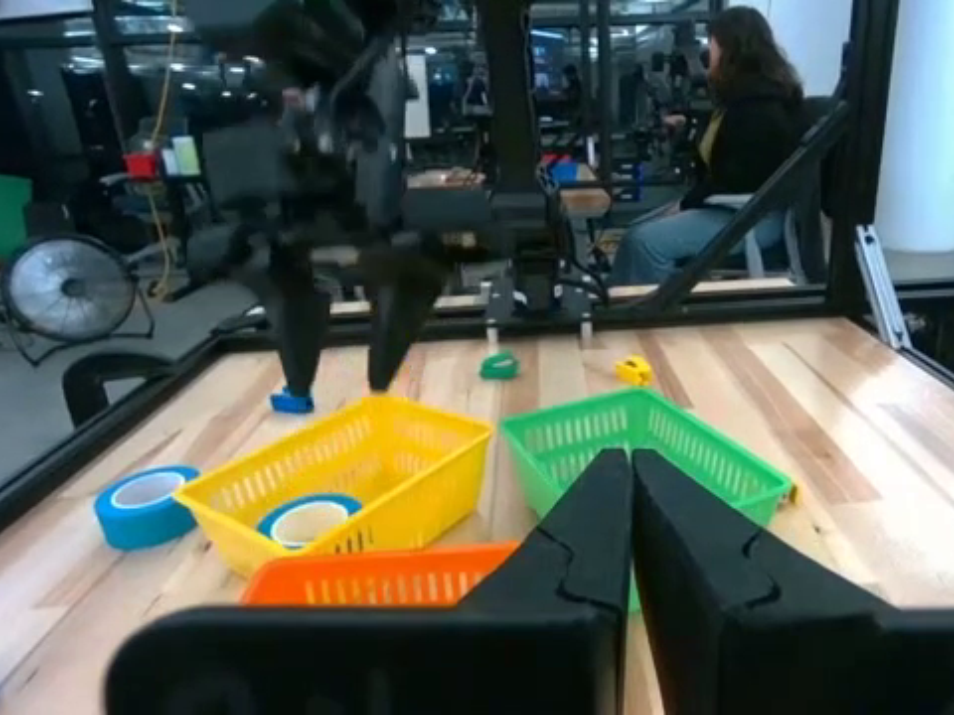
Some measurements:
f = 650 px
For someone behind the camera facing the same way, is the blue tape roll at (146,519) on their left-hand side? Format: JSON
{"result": "yes"}
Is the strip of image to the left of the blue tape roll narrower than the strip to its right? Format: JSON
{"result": "yes"}
